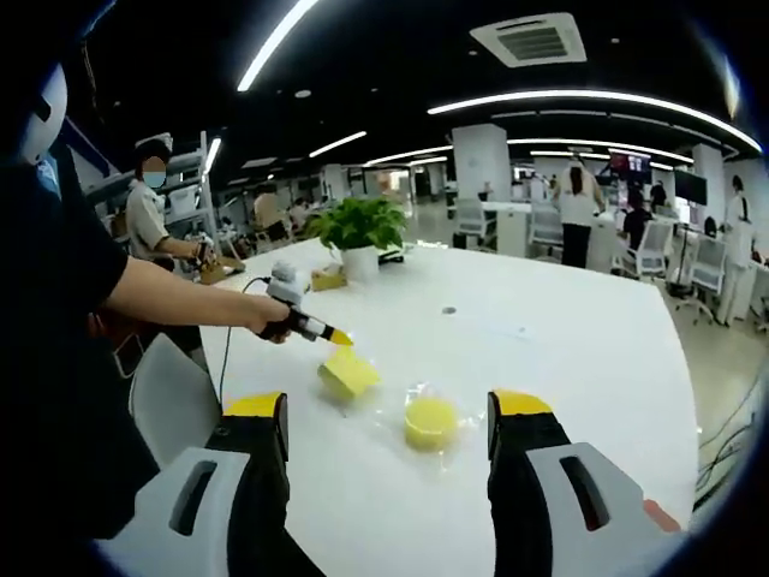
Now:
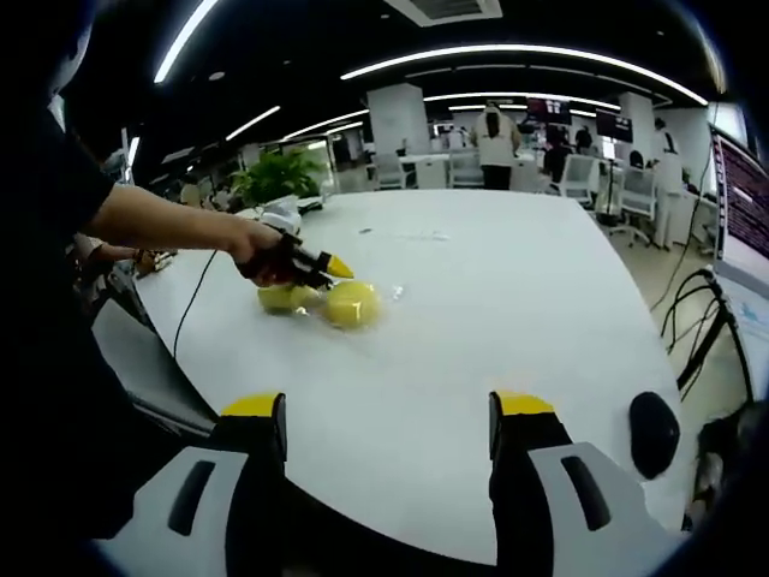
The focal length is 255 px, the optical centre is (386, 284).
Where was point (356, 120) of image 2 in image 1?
[440, 155]
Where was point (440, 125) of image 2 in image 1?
[521, 170]
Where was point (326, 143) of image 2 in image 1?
[408, 174]
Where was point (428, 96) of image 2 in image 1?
[512, 139]
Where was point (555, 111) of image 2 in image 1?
[637, 168]
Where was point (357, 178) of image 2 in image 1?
[436, 214]
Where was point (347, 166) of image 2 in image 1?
[427, 200]
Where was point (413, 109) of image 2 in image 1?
[497, 151]
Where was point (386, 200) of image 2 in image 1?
[469, 266]
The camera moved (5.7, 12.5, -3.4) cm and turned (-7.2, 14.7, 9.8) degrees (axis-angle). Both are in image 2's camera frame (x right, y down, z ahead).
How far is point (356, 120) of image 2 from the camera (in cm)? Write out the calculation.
Same point in image 1: (440, 155)
Lens distortion: too large to triangulate
Depth ≈ 500.9 cm
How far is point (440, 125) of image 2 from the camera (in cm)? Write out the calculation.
Same point in image 1: (521, 170)
Lens distortion: too large to triangulate
Depth ≈ 550.6 cm
